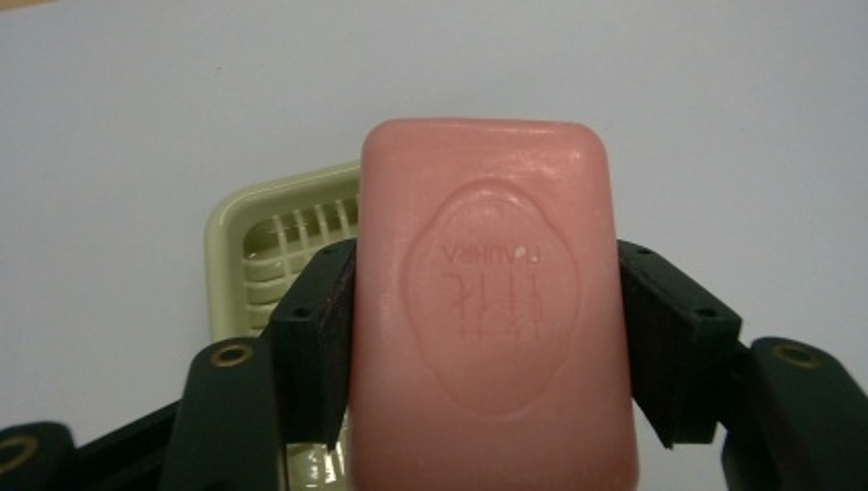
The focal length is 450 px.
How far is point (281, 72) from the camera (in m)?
0.243
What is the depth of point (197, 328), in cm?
18.4
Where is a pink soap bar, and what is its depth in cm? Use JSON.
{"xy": [492, 406], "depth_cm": 7.6}
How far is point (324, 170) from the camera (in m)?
0.178
